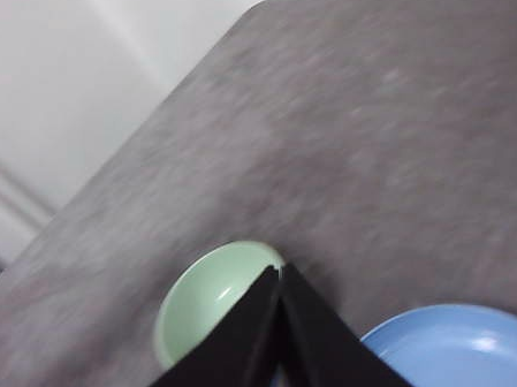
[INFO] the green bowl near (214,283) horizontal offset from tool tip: 0.067 m left
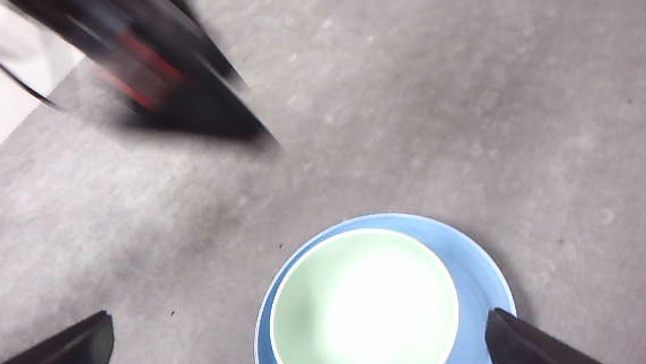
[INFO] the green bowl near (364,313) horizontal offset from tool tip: 0.053 m right
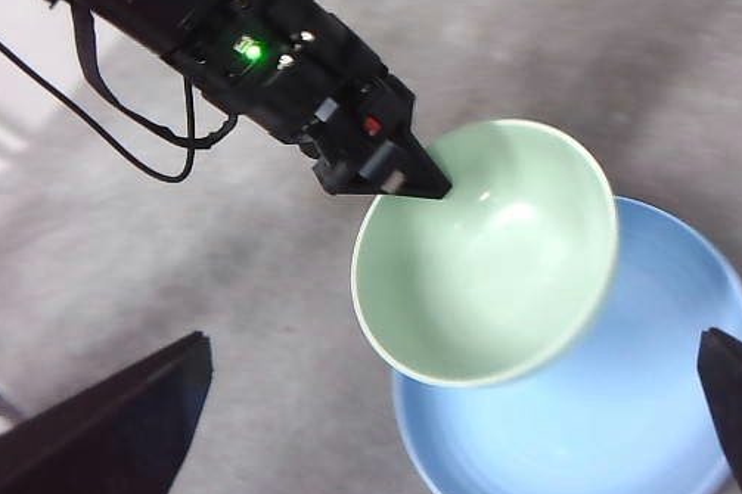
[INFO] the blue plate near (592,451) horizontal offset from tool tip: 0.072 m right
